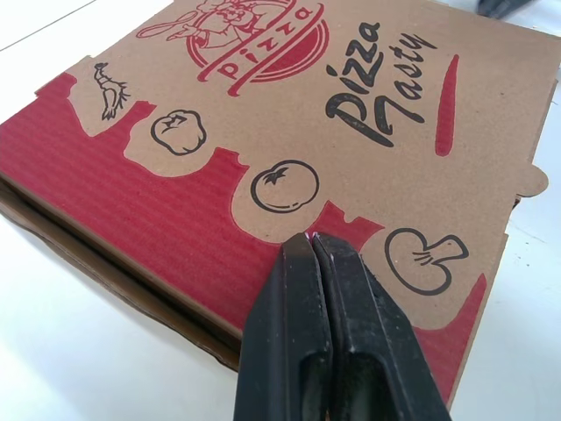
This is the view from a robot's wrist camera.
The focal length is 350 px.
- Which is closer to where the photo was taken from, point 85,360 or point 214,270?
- Point 214,270.
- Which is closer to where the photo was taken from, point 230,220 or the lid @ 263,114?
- Point 230,220.
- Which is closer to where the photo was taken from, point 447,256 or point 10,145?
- Point 447,256.
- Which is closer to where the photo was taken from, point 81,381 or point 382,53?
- Point 81,381.
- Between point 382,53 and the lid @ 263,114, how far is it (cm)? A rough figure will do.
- 6 centimetres.
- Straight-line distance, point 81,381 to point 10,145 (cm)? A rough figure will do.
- 10 centimetres.
